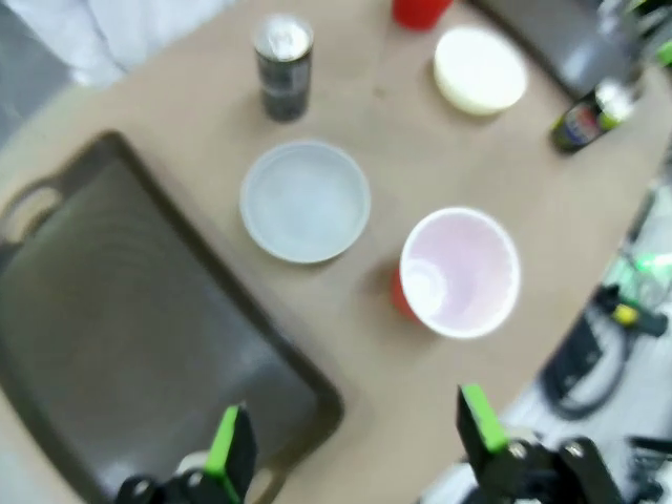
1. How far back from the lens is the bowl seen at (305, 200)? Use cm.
35.0
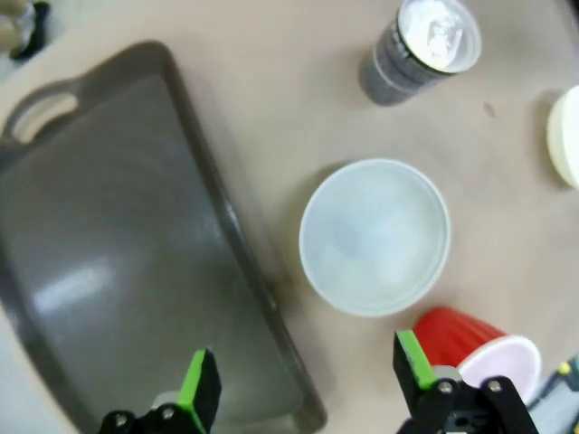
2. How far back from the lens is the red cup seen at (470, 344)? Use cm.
20.9
